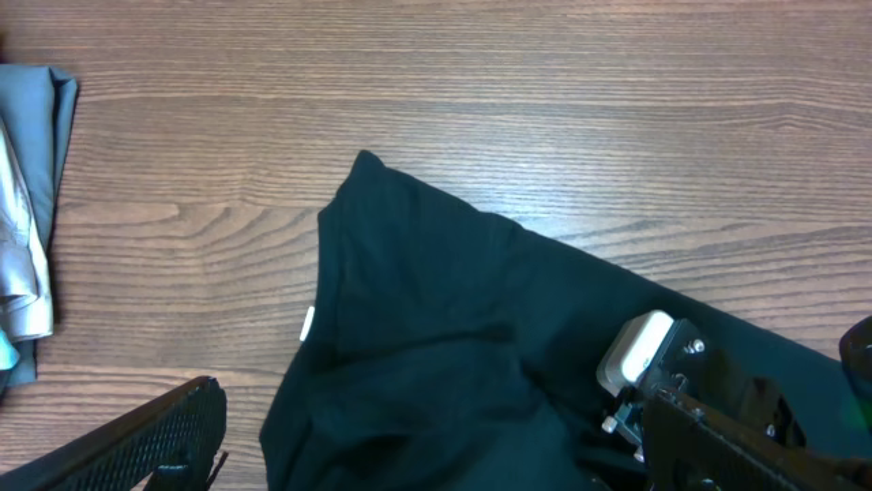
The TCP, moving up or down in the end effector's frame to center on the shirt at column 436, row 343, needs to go 135 mm down.
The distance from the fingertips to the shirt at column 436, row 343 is 234 mm.
